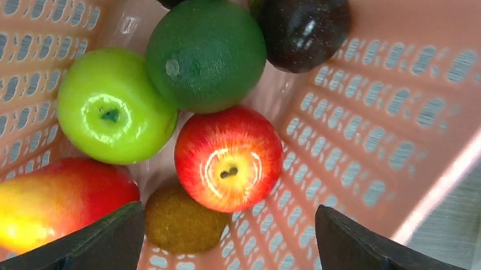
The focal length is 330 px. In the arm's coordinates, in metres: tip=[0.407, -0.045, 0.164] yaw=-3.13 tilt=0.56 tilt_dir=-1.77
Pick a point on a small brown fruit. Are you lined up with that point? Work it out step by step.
Small brown fruit: pixel (186, 219)
Spot straight below the gripper: (215, 162)
Error right in the image ~ -0.021 m
Error up in the image ~ -0.057 m
Image right, in the arm's axes = (cos(yaw), sin(yaw)) = (cos(-3.13), sin(-3.13)) = (-1.000, -0.012)
Image up, in the arm's axes = (-sin(yaw), cos(yaw)) = (0.012, -1.000)
Move = error right * image right + error up * image up = -0.021 * (-1.000, -0.012) + (-0.057) * (0.012, -1.000) = (0.020, 0.057) m
Goal = tip + move = (0.407, -0.045) + (0.020, 0.057) = (0.427, 0.012) m
Length of the move = sqrt(0.020**2 + 0.057**2) = 0.060 m
Lined up (within 0.02 m)? 0.060 >= 0.02, so no
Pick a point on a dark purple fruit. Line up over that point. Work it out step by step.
Dark purple fruit: pixel (304, 18)
Spot straight below the gripper: (215, 162)
Error right in the image ~ 0.055 m
Error up in the image ~ 0.088 m
Image right, in the arm's axes = (cos(yaw), sin(yaw)) = (cos(-3.13), sin(-3.13)) = (-1.000, -0.012)
Image up, in the arm's axes = (-sin(yaw), cos(yaw)) = (0.012, -1.000)
Move = error right * image right + error up * image up = 0.055 * (-1.000, -0.012) + 0.088 * (0.012, -1.000) = (-0.054, -0.089) m
Goal = tip + move = (0.407, -0.045) + (-0.054, -0.089) = (0.353, -0.134) m
Length of the move = sqrt((-0.054)**2 + (-0.089)**2) = 0.104 m
Lined up before moving (within 0.02 m)? 0.104 >= 0.02, so no
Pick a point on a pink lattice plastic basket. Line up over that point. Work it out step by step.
Pink lattice plastic basket: pixel (368, 112)
Spot straight below the gripper: (215, 162)
Error right in the image ~ 0.084 m
Error up in the image ~ 0.037 m
Image right, in the arm's axes = (cos(yaw), sin(yaw)) = (cos(-3.13), sin(-3.13)) = (-1.000, -0.012)
Image up, in the arm's axes = (-sin(yaw), cos(yaw)) = (0.012, -1.000)
Move = error right * image right + error up * image up = 0.084 * (-1.000, -0.012) + 0.037 * (0.012, -1.000) = (-0.084, -0.038) m
Goal = tip + move = (0.407, -0.045) + (-0.084, -0.038) = (0.323, -0.083) m
Length of the move = sqrt((-0.084)**2 + (-0.038)**2) = 0.092 m
Lined up before moving (within 0.02 m)? 0.092 >= 0.02, so no
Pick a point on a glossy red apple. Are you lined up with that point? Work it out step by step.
Glossy red apple: pixel (228, 159)
Spot straight below the gripper: (215, 162)
Error right in the image ~ 0.008 m
Error up in the image ~ 0.002 m
Image right, in the arm's axes = (cos(yaw), sin(yaw)) = (cos(-3.13), sin(-3.13)) = (-1.000, -0.012)
Image up, in the arm's axes = (-sin(yaw), cos(yaw)) = (0.012, -1.000)
Move = error right * image right + error up * image up = 0.008 * (-1.000, -0.012) + 0.002 * (0.012, -1.000) = (-0.008, -0.002) m
Goal = tip + move = (0.407, -0.045) + (-0.008, -0.002) = (0.399, -0.047) m
Length of the move = sqrt((-0.008)**2 + (-0.002)**2) = 0.008 m
Lined up (within 0.02 m)? 0.008 < 0.02, so yes
